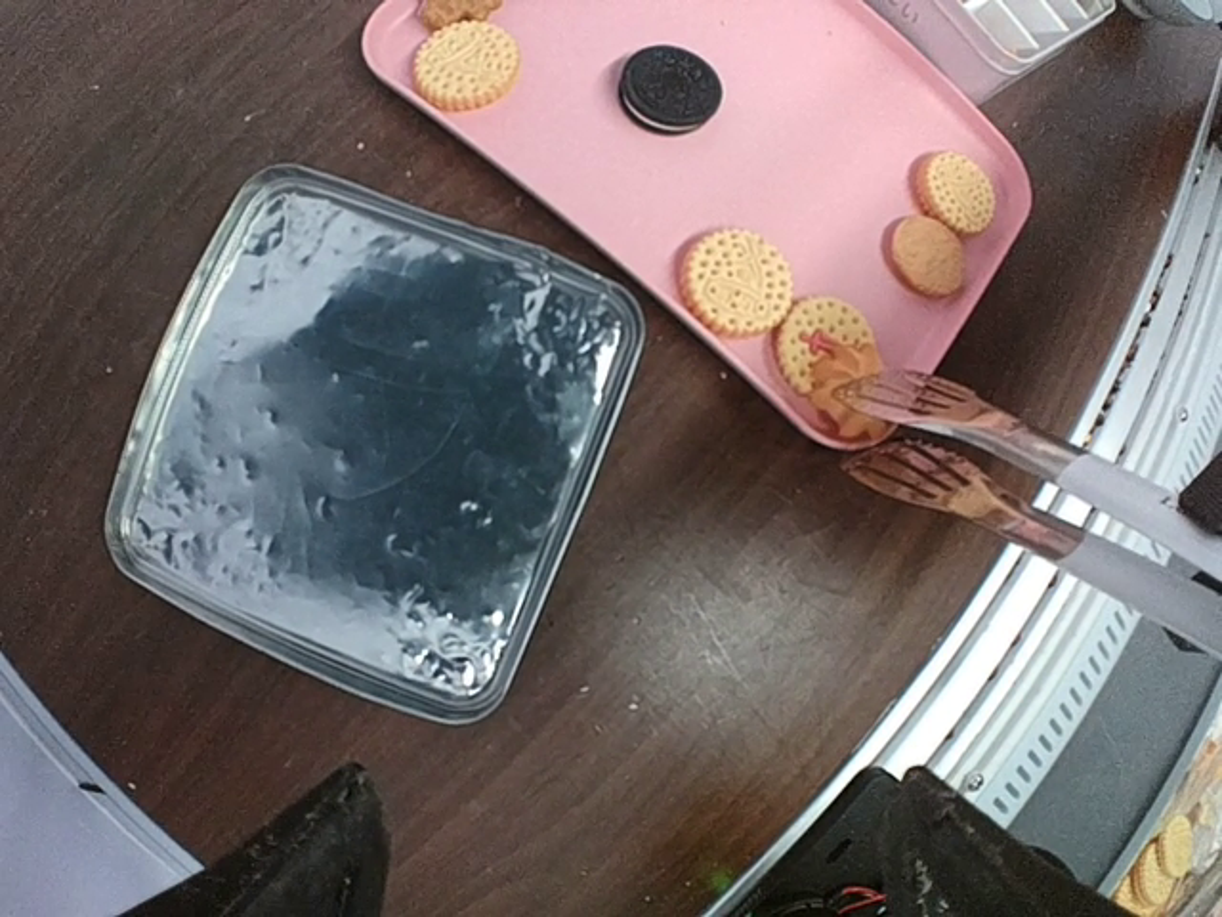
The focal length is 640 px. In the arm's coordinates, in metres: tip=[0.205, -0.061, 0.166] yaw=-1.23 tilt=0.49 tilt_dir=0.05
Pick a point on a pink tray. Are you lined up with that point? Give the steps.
Pink tray: pixel (833, 106)
Spot straight below the gripper: (575, 627)
Error right in the image ~ 0.123 m
Error up in the image ~ 0.247 m
Image right, in the arm's axes = (cos(yaw), sin(yaw)) = (cos(-1.23), sin(-1.23)) = (0.334, -0.942)
Image up, in the arm's axes = (-sin(yaw), cos(yaw)) = (0.942, 0.334)
Move = error right * image right + error up * image up = 0.123 * (0.334, -0.942) + 0.247 * (0.942, 0.334) = (0.274, -0.033) m
Goal = tip + move = (0.205, -0.061) + (0.274, -0.033) = (0.479, -0.094) m
Distance to move = sqrt(0.274**2 + (-0.033)**2) = 0.276 m
Lined up (within 0.02 m)? 0.276 >= 0.02, so no
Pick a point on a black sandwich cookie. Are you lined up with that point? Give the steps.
Black sandwich cookie: pixel (669, 85)
Spot straight below the gripper: (575, 627)
Error right in the image ~ 0.036 m
Error up in the image ~ 0.233 m
Image right, in the arm's axes = (cos(yaw), sin(yaw)) = (cos(-1.23), sin(-1.23)) = (0.334, -0.942)
Image up, in the arm's axes = (-sin(yaw), cos(yaw)) = (0.942, 0.334)
Move = error right * image right + error up * image up = 0.036 * (0.334, -0.942) + 0.233 * (0.942, 0.334) = (0.232, 0.044) m
Goal = tip + move = (0.205, -0.061) + (0.232, 0.044) = (0.437, -0.017) m
Distance to move = sqrt(0.232**2 + 0.044**2) = 0.236 m
Lined up (within 0.02 m)? 0.236 >= 0.02, so no
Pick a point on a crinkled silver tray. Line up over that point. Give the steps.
Crinkled silver tray: pixel (388, 386)
Spot straight below the gripper: (575, 627)
Error right in the image ~ -0.076 m
Error up in the image ~ 0.095 m
Image right, in the arm's axes = (cos(yaw), sin(yaw)) = (cos(-1.23), sin(-1.23)) = (0.334, -0.942)
Image up, in the arm's axes = (-sin(yaw), cos(yaw)) = (0.942, 0.334)
Move = error right * image right + error up * image up = -0.076 * (0.334, -0.942) + 0.095 * (0.942, 0.334) = (0.064, 0.103) m
Goal = tip + move = (0.205, -0.061) + (0.064, 0.103) = (0.269, 0.042) m
Distance to move = sqrt(0.064**2 + 0.103**2) = 0.121 m
Lined up already (within 0.02 m)? 0.121 >= 0.02, so no
